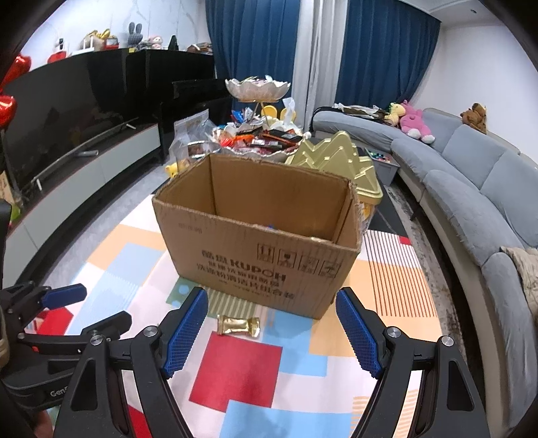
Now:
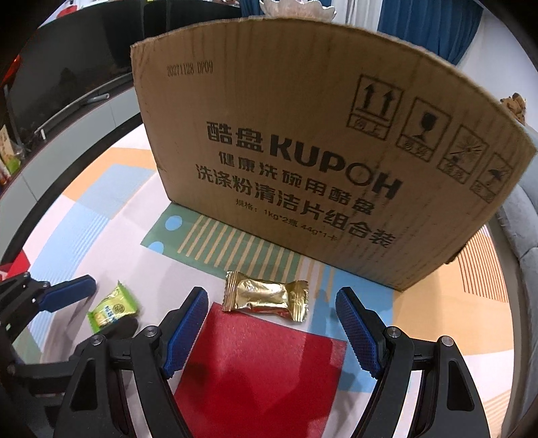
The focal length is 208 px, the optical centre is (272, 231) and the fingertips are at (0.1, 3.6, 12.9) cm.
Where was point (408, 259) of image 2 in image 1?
[307, 303]
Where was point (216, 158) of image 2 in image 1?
[207, 263]
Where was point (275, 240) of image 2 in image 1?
[241, 297]
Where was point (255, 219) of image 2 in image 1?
[229, 288]
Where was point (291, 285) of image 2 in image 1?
[250, 320]
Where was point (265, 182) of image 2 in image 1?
[231, 274]
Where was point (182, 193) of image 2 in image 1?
[187, 273]
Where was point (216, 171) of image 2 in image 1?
[207, 267]
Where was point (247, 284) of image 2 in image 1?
[228, 320]
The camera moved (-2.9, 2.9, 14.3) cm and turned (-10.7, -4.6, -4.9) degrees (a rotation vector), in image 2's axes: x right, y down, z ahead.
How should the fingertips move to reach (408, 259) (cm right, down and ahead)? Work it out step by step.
Same point in image 1: (307, 303)
Lens distortion: too large to triangulate
Depth by eye ≈ 11.2 cm
Right of the camera ≈ 8.8 cm
Down from the camera ≈ 1.8 cm
From the fingertips = (right, down, depth) - fingertips = (8.8, 1.8, 11.2) - (0.1, 3.6, 12.9) = (8.7, -1.8, -1.7) cm
Would closing now pinch that exact spot? no
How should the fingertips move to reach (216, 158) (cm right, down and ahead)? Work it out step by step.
Same point in image 1: (207, 263)
Lens distortion: too large to triangulate
Depth by eye ≈ 11.7 cm
Right of the camera ≈ -3.4 cm
Down from the camera ≈ -4.4 cm
From the fingertips = (right, down, depth) - fingertips = (-3.4, -4.4, 11.7) - (0.1, 3.6, 12.9) = (-3.5, -8.0, -1.2) cm
Would closing now pinch that exact spot? no
